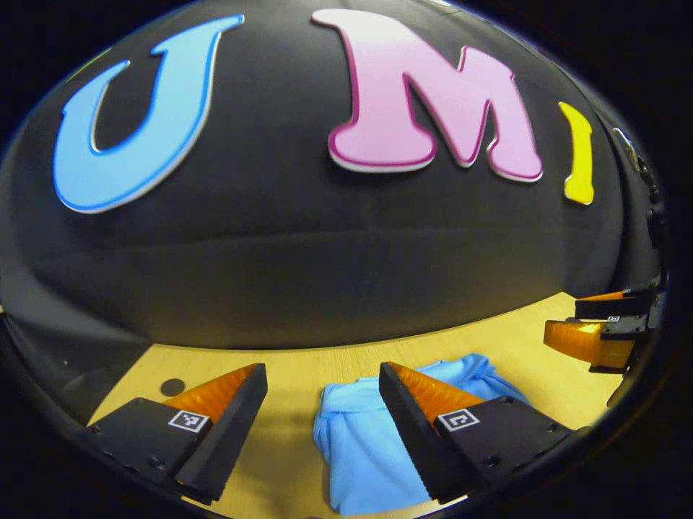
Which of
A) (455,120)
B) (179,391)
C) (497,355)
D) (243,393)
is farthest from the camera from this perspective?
(497,355)

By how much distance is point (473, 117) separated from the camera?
0.215 meters

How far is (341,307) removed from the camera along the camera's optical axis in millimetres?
324

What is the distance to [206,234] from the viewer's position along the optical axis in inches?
8.96

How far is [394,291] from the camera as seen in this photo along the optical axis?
0.320 meters

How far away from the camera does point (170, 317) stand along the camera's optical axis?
290mm

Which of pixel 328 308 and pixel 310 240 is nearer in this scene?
pixel 310 240

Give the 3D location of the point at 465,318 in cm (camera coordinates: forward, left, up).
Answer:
(39.4, -23.4, -12.6)

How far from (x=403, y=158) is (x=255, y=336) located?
14.32 inches

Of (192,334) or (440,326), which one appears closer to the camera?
(192,334)

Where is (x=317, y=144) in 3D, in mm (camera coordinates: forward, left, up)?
(208, 26, 134)

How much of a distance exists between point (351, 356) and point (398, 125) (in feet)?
1.326

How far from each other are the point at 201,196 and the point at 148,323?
1.009 ft

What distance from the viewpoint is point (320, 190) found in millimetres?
230

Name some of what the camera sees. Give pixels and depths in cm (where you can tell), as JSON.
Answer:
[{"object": "light blue shirt", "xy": [367, 447]}, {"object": "wooden table", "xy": [295, 367], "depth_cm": 35.0}]

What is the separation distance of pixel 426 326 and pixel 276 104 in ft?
1.436

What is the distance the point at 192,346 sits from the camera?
35.2 centimetres

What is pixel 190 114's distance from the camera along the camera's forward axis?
15.6 cm
